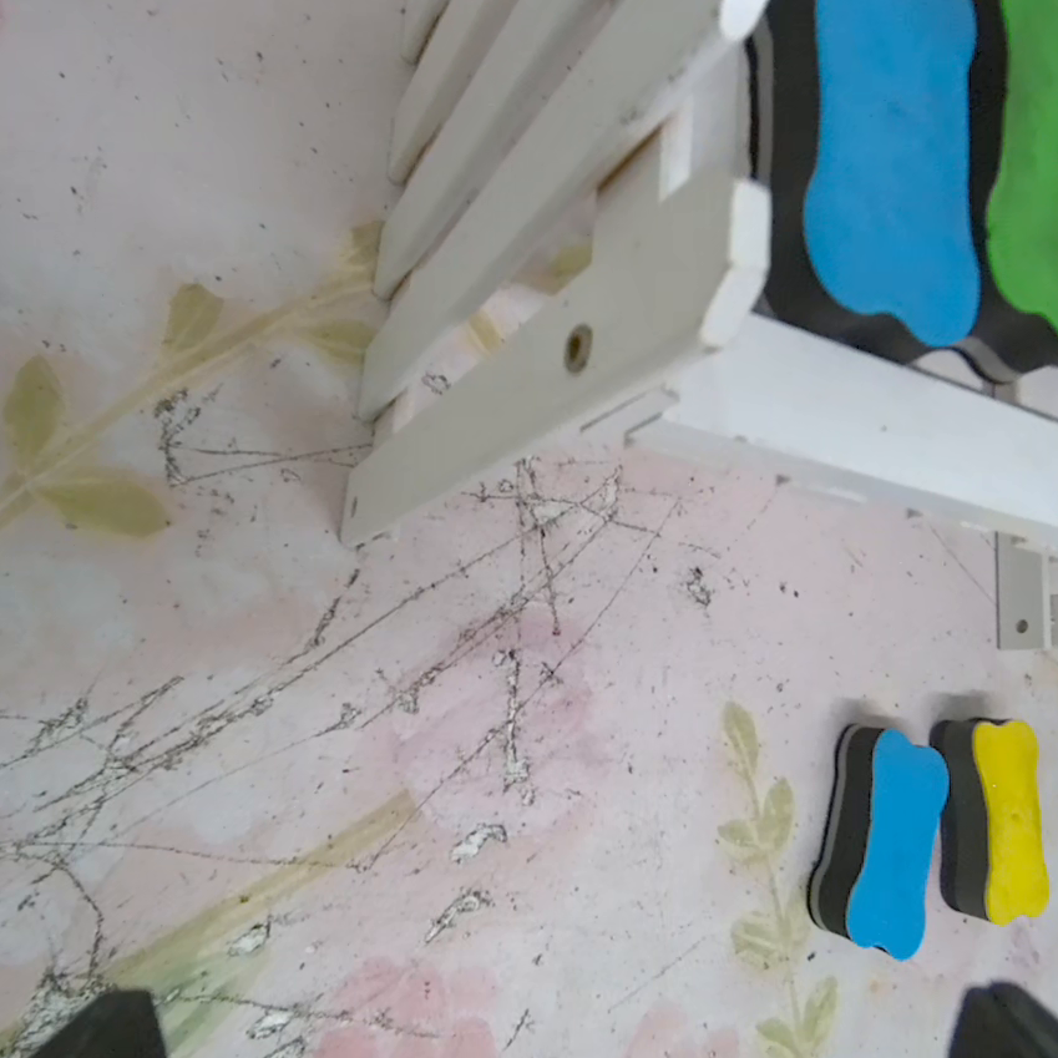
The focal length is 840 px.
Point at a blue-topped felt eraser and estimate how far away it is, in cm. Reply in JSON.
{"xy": [867, 131], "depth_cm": 13.6}
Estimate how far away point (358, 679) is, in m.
0.239
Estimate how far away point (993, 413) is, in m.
0.154
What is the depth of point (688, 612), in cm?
29.3
